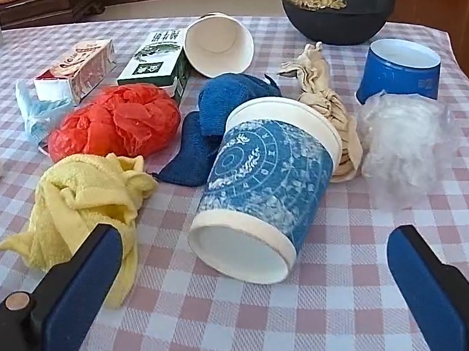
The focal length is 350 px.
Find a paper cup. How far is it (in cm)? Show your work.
Location: (279, 152)
Endpoints: (225, 274), (299, 103)
Size in pixels = √((299 - 225)² + (274 - 103)²) = 186 px
Actual size ≈ 10.1 cm
Depth = focal length × actual size / size in pixels = 350 × 10.1 / 186 = 19.0 cm
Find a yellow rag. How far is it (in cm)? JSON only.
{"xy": [85, 190], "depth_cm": 16.6}
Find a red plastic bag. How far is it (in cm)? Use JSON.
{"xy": [133, 118], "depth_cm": 23.8}
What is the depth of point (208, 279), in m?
0.18
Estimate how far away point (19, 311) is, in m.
0.06
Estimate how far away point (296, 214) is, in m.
0.16
